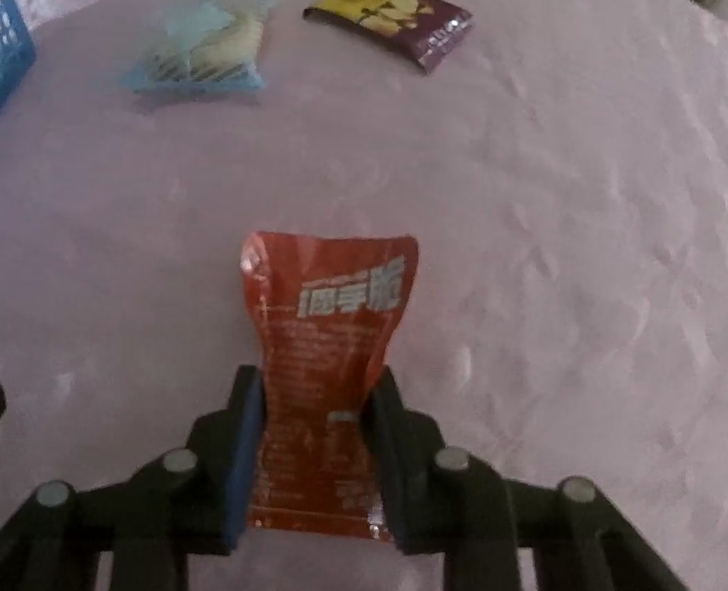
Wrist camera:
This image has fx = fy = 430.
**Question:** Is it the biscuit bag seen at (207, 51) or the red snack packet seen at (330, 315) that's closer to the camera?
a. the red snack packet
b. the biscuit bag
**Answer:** a. the red snack packet

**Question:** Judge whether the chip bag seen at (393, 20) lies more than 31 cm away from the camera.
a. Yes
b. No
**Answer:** b. No

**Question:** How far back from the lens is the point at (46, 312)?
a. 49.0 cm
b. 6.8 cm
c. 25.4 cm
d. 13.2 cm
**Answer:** d. 13.2 cm

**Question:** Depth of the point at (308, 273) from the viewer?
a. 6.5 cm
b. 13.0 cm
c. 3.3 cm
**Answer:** b. 13.0 cm

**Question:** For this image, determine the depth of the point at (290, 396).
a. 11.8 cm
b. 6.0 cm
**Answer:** a. 11.8 cm

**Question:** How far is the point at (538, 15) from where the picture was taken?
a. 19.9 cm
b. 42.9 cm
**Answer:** a. 19.9 cm

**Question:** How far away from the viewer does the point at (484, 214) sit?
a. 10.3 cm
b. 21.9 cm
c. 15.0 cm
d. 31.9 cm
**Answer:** c. 15.0 cm

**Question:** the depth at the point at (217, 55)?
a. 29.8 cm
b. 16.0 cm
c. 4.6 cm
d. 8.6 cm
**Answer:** b. 16.0 cm

